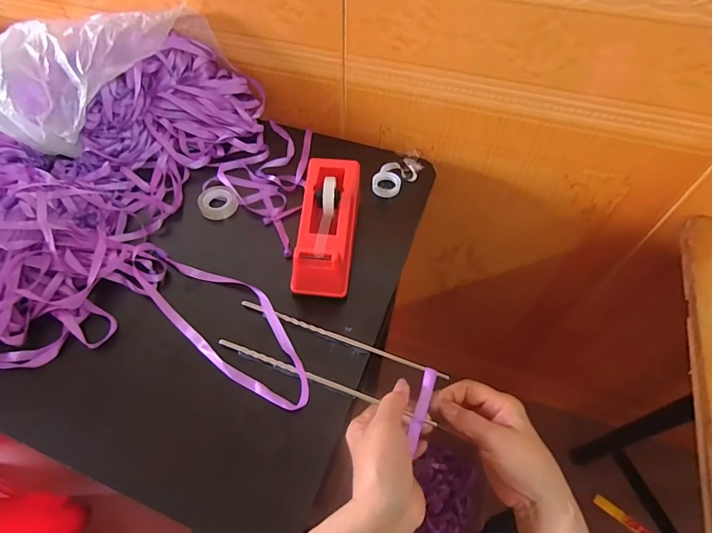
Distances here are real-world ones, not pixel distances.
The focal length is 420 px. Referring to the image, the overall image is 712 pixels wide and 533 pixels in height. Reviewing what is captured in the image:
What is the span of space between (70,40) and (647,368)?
1.056 meters

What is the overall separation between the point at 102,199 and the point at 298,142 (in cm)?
27.2

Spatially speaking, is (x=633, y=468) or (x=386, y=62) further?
(x=633, y=468)

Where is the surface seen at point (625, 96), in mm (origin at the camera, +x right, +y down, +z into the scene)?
(296, -187, 484)

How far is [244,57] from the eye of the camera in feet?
1.949

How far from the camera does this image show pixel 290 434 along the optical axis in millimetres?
370

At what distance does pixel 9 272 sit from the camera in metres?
0.434

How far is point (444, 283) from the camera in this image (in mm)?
855

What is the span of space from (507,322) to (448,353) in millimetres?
146

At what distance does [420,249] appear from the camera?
0.790 meters

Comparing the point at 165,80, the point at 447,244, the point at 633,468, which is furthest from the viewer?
the point at 633,468

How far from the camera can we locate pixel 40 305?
43.2 cm

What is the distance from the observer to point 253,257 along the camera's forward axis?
54.8cm

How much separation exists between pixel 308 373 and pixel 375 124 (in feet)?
1.265

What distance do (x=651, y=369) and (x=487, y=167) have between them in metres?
0.518

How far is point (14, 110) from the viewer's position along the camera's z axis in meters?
0.523

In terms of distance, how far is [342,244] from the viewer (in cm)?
43.0

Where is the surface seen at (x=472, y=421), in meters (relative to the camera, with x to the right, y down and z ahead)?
(0.106, 0.142, 0.383)

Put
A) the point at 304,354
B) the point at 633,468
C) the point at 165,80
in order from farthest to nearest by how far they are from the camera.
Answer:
the point at 633,468 → the point at 165,80 → the point at 304,354

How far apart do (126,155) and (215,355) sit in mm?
339

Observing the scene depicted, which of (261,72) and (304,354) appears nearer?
(304,354)

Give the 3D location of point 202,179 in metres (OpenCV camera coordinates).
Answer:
(-0.211, -0.119, 0.565)

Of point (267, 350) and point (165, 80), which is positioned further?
point (165, 80)
